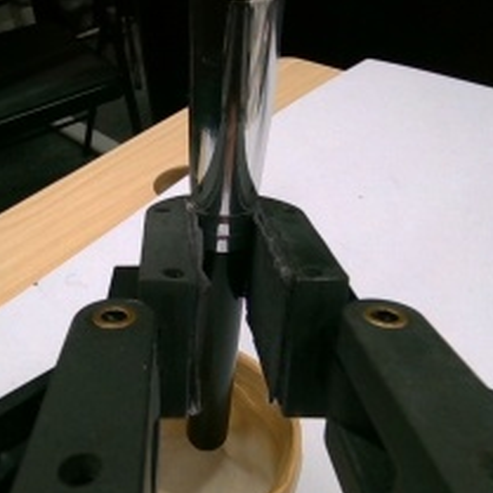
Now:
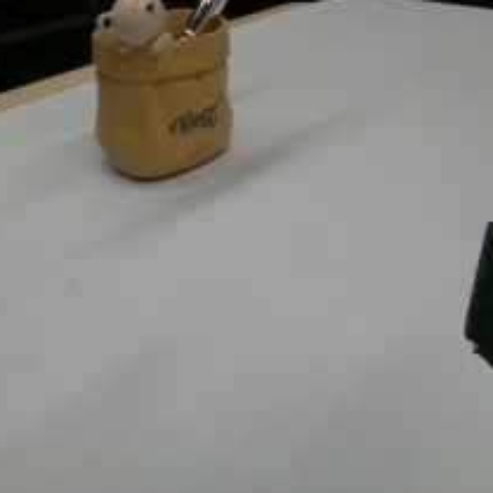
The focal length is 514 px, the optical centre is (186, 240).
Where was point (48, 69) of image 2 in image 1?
out of view
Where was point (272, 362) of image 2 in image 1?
out of view
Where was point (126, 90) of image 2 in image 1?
out of view
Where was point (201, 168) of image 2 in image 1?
out of view
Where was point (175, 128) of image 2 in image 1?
out of view
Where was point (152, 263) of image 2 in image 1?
out of view
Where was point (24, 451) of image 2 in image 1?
out of view
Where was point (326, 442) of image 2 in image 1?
out of view
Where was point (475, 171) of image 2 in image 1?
out of view
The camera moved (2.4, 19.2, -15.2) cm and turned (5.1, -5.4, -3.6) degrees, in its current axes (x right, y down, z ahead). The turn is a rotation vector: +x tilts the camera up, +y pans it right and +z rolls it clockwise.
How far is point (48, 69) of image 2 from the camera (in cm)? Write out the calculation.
In image 1: out of view, so can't triangulate
Depth ≈ 116.4 cm
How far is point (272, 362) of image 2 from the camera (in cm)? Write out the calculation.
In image 1: out of view, so can't triangulate
Depth ≈ 19.1 cm
